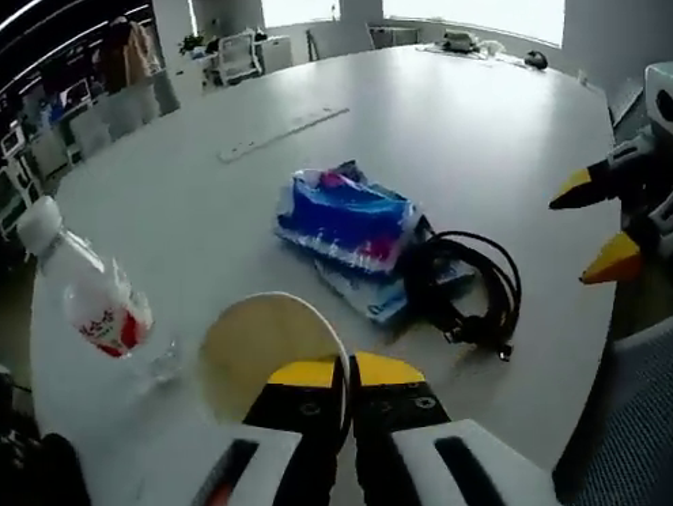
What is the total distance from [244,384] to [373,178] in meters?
0.317

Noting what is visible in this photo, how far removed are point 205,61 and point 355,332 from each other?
370.7cm

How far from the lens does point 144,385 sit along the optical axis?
19.8 cm

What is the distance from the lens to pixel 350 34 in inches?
52.78

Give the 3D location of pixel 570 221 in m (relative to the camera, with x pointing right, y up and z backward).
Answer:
(0.304, 0.034, -0.281)

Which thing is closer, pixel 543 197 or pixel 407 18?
pixel 543 197

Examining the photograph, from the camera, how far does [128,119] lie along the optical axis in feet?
2.450

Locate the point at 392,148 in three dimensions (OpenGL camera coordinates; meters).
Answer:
(0.088, 0.164, -0.427)

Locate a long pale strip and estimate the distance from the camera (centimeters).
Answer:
[283,132], 50.7 centimeters

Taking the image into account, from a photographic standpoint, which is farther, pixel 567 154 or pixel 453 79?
pixel 453 79

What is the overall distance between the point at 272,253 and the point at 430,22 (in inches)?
107.17

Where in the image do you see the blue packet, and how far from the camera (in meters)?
[351,221], 0.268 meters

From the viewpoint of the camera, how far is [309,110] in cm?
57.6

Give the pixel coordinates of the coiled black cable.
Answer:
(468,284)

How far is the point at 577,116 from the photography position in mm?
549

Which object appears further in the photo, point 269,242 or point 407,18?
point 407,18

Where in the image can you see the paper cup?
(267, 355)

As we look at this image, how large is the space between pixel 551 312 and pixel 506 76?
41.61 inches

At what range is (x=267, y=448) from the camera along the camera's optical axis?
5.3 cm

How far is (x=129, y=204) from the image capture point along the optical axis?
40.1cm

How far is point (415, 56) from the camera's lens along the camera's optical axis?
1043 millimetres
